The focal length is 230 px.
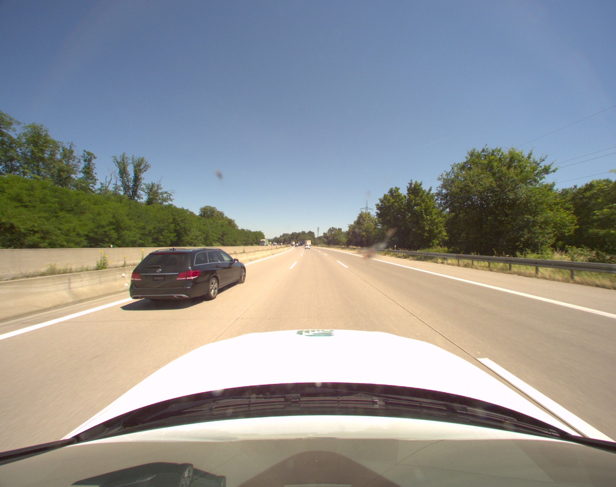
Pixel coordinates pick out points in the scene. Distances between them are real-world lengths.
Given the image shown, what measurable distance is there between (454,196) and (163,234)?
48.4m

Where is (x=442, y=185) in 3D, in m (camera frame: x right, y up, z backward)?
(12.29, 5.26, -21.80)

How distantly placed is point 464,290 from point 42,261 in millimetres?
13863

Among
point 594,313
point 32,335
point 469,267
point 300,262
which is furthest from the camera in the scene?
point 300,262

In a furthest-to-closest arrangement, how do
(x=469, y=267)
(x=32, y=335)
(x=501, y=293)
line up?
(x=469, y=267), (x=501, y=293), (x=32, y=335)

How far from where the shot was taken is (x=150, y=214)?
45172 millimetres

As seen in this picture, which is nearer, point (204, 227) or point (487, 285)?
point (487, 285)

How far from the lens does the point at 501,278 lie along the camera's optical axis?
30.5ft

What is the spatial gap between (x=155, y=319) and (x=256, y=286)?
4.40 meters

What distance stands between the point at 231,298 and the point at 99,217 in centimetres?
3661

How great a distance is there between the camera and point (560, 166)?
17.3m

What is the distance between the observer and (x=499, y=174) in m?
17.6

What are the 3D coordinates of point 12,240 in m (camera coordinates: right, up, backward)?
(-32.35, 0.21, -24.88)

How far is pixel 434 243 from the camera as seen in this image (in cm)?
3186

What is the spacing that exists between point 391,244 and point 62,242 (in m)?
49.0

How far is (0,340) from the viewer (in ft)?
12.9

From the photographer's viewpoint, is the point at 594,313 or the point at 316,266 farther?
the point at 316,266

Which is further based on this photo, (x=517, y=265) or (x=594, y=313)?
(x=517, y=265)

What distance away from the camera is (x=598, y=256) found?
11130 millimetres

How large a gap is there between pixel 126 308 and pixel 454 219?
80.0 ft

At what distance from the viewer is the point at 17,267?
7100mm

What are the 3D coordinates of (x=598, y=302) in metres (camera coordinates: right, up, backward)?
(6.89, -1.43, -5.56)

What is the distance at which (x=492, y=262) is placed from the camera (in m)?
13.2
